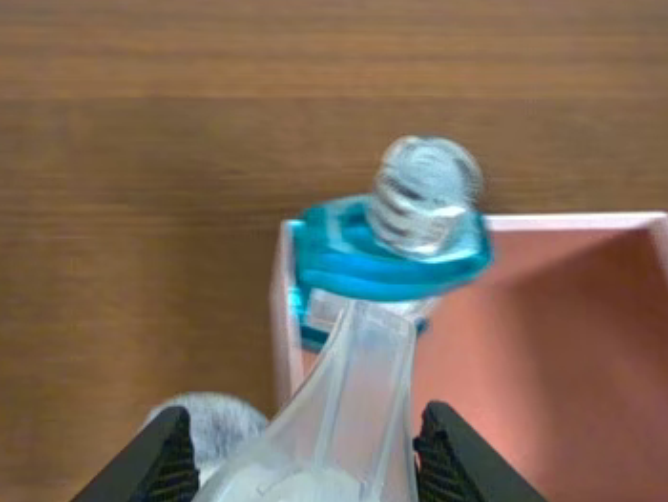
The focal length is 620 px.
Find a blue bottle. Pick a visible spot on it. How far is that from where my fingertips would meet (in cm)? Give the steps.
Where the fingertips would meet: at (306, 436), depth ~ 9.5 cm
Blue bottle: at (390, 243), depth ~ 21.8 cm
Ahead = object depth - fingertip depth = 21.8 - 9.5 = 12.3 cm
Right of the fingertips ~ 2.8 cm
Down from the fingertips ~ -2.5 cm
Total distance = sqrt(ahead**2 + right**2 + down**2) = sqrt(12.3**2 + 2.8**2 + (-2.5)**2) = 12.9 cm
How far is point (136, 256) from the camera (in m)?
0.365
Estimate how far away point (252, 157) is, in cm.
40.6
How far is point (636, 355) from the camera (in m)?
0.328
